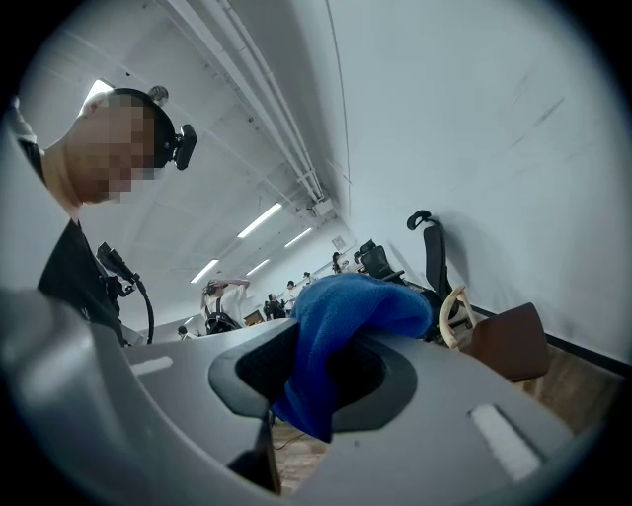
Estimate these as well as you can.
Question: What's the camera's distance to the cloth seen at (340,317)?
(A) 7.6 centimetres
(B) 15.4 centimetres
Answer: A

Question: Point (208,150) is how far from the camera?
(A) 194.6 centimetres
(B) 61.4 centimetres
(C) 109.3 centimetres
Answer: A

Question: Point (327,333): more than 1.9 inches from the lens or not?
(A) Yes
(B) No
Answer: A

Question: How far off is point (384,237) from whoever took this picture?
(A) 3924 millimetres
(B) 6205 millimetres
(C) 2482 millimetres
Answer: C

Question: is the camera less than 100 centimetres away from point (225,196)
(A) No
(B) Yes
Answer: A

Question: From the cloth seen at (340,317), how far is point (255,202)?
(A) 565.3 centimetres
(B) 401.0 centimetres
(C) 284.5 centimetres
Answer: B

